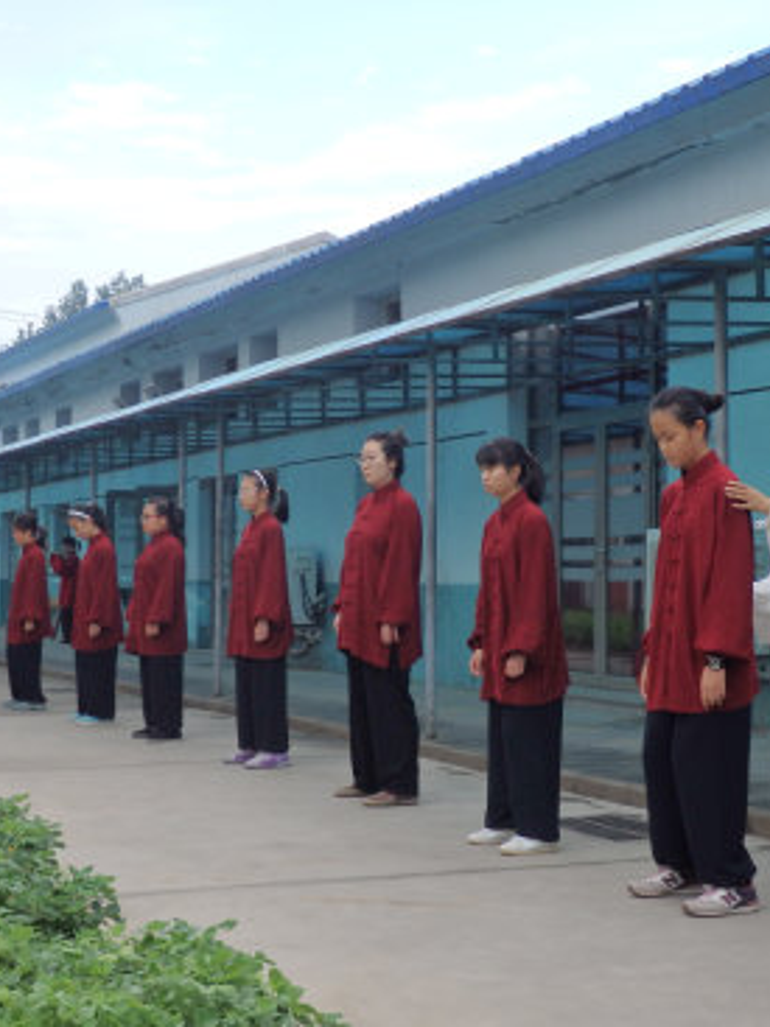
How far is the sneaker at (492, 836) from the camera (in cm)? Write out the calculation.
Edge pixels: (467, 835), (511, 838)
Physical size across the view ≈ 17.6 cm
Size in pixels = √((511 − 467)² + (838 − 835)²) = 44 px
Focal length ≈ 1780 px
Distance from the camera = focal length × physical size ÷ size in pixels = 1780 × 17.6 ÷ 44 = 712.0 cm
